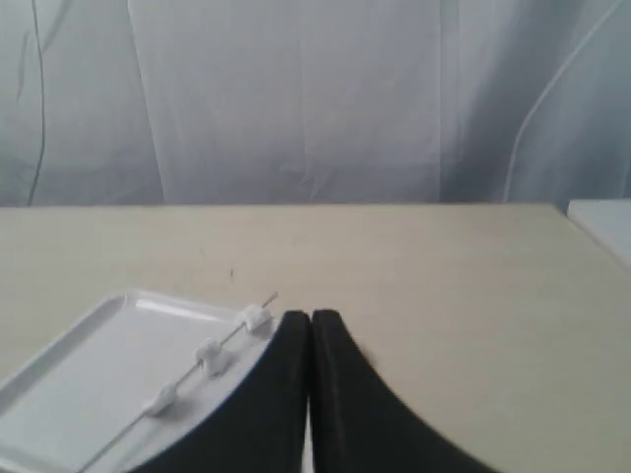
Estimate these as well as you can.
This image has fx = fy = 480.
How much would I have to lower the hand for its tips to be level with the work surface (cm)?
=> approx. 21.3 centimetres
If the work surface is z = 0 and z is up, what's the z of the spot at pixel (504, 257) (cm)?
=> approx. 0.0 centimetres
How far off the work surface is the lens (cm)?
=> approx. 29.4 centimetres
